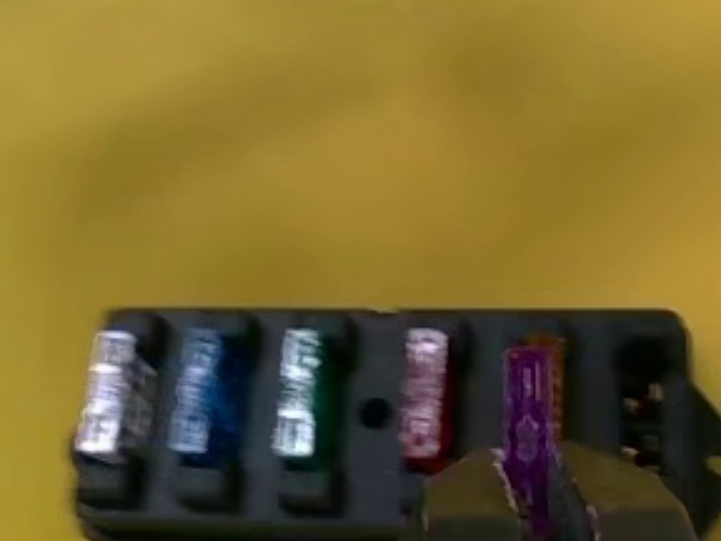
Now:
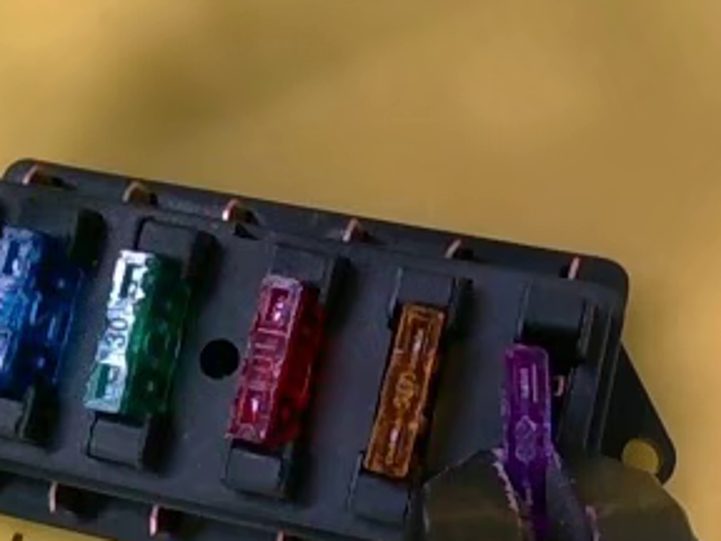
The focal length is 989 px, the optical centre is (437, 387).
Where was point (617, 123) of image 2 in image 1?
[680, 280]
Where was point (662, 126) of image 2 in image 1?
[718, 282]
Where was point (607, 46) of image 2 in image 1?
[669, 220]
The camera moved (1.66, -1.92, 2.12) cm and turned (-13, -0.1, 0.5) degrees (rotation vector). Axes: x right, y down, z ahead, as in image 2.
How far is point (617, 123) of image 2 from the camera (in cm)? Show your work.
Match in image 1: (680, 280)
Lens distortion: small
Corrected for the turn = (680, 280) rotated by (13, 0.1, -0.5) degrees = (693, 41)
Parallax in y = 41 - 123 = -82 px
Pixels from centre = 41 - 387 = -346 px
Depth = (focal length * move down - pixels from centre * move ahead) / parallax = (989 * (-1.92) - (-346) * 2.12) / (-82) = (-1898.88 - (-733.52)) / (-82) = -1165.36 / (-82) = 14.2 cm
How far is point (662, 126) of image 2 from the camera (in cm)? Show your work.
Match in image 1: (718, 282)
Lens distortion: small
Corrected for the turn = (718, 282) rotated by (13, 0.1, -0.5) degrees = (733, 43)
Parallax in y = 43 - 126 = -83 px
Pixels from centre = 43 - 387 = -344 px
Depth = (focal length * move down - pixels from centre * move ahead) / parallax = (989 * (-1.92) - (-344) * 2.12) / (-83) = (-1898.88 - (-729.28)) / (-83) = -1169.6 / (-83) = 14.1 cm
